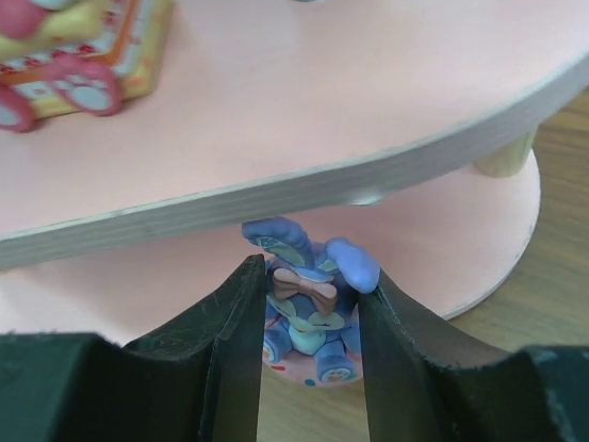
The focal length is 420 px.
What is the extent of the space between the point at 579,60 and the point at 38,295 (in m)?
0.342

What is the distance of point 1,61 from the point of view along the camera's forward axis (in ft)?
0.308

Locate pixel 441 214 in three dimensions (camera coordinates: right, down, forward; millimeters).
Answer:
(87, -4, 243)

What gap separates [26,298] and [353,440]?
0.812 ft

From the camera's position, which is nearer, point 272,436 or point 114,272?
point 272,436

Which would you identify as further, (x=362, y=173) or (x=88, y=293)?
(x=88, y=293)

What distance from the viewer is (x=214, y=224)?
9.8cm

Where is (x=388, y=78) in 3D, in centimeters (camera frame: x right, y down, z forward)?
(1.9, -2.9, 8.4)

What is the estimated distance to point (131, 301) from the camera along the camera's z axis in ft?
0.925

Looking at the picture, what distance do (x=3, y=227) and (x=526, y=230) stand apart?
232mm

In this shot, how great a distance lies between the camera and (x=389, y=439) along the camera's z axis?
0.274ft

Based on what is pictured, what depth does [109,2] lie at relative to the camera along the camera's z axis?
0.298ft

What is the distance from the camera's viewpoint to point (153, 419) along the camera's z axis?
0.173 ft

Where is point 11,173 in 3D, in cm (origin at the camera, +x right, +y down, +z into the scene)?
(-7.1, -1.2, 10.7)

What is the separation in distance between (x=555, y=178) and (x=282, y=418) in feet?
0.744

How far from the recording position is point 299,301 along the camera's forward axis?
14.1 cm

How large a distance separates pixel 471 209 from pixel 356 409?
13.3 centimetres

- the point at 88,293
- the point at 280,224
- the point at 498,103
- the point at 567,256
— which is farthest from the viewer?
the point at 88,293

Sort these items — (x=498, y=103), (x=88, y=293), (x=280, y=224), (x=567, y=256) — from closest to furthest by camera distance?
(x=498, y=103)
(x=280, y=224)
(x=567, y=256)
(x=88, y=293)

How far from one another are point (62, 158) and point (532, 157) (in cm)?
24.2

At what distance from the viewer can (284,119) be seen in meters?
0.088

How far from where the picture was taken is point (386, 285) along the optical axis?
0.112 metres

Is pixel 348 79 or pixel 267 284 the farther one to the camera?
pixel 267 284
